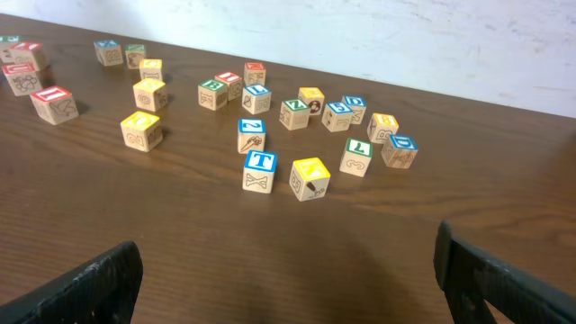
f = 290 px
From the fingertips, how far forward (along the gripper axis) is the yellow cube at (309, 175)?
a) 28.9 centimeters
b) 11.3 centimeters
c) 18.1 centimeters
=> c
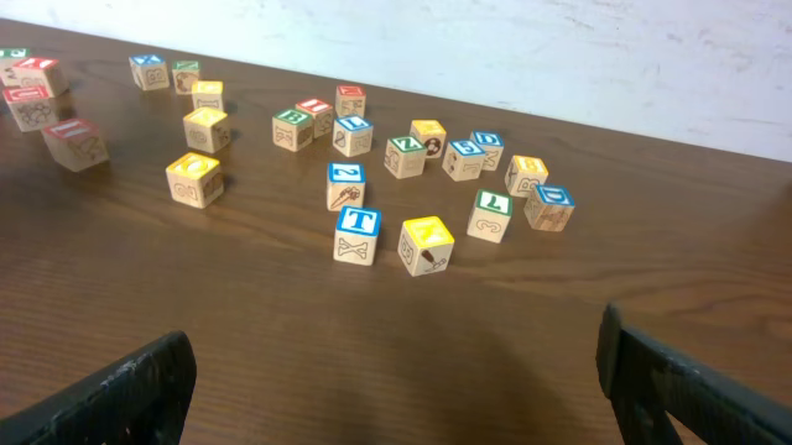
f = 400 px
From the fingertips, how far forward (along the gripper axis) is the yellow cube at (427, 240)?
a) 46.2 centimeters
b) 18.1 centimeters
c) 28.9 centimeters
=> b
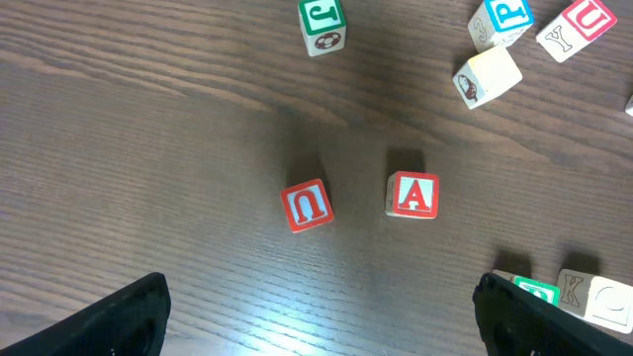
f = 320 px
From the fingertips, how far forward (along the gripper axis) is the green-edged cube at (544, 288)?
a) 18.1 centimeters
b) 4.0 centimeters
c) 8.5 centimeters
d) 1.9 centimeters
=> c
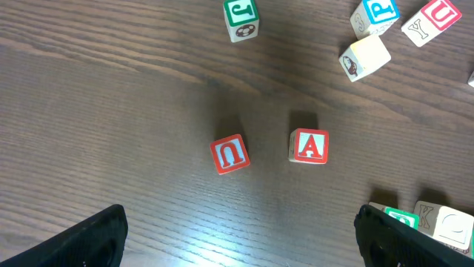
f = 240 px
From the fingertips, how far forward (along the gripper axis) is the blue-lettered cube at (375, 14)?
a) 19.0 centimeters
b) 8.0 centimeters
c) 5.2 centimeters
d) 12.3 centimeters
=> a
